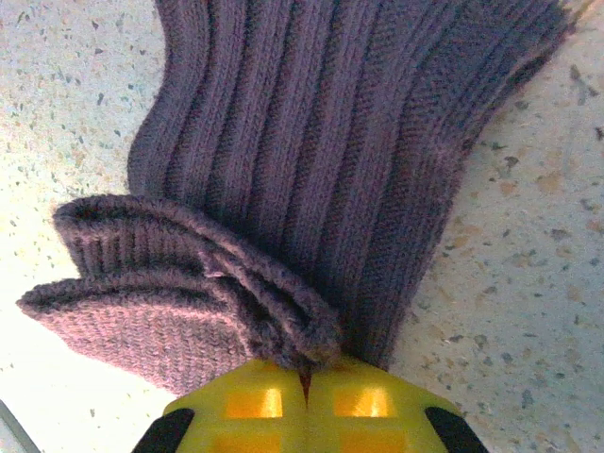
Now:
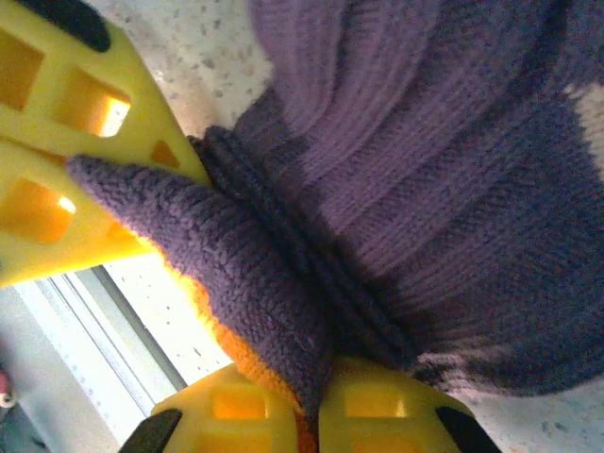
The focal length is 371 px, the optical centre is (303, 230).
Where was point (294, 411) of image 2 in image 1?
on the gripper
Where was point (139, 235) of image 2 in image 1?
moved
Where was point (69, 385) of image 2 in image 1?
out of view
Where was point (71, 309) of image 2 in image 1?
out of view
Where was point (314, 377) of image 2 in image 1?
on the gripper
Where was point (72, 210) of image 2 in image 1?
out of view
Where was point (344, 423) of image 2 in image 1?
on the gripper
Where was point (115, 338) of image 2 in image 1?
out of view
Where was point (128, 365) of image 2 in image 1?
out of view
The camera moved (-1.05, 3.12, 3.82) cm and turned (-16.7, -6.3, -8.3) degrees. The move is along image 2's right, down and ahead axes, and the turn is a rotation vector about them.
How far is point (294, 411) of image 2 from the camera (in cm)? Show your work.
In image 1: it moves with the camera, so can't triangulate
Depth ≈ 6.4 cm
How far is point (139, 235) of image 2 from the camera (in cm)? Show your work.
In image 1: it moved, so can't triangulate
Depth ≈ 6.9 cm
